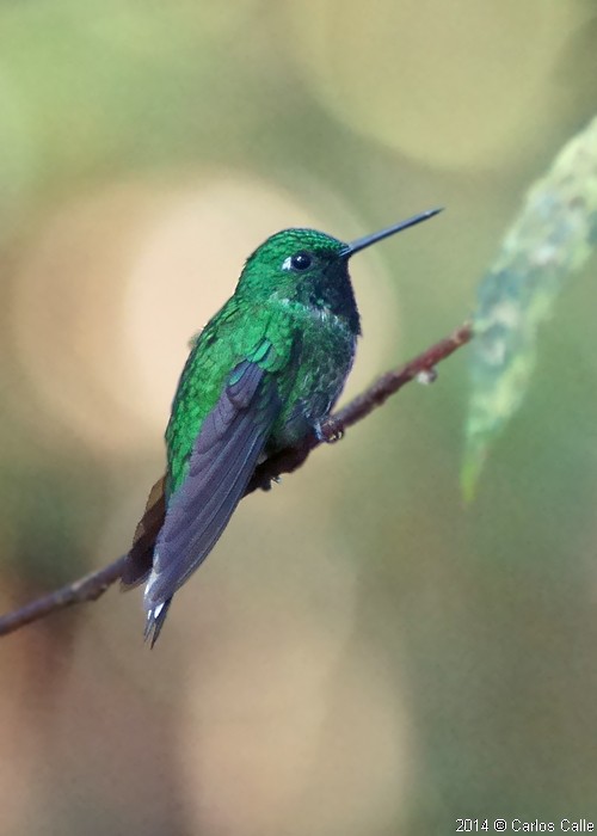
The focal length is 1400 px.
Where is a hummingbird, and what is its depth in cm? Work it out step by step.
Location: (247, 399)
Endpoints: (147, 635), (434, 209)
Span in the image = √((434 − 147)² + (635 − 209)²) = 514 px
Real span ≈ 8.9 cm
Distance from the camera = focal length × real span / span in the image = 1400 × 8.9 / 514 = 24.2 cm
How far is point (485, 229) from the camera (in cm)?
34.0
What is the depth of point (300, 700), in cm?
32.4
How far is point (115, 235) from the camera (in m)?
0.345
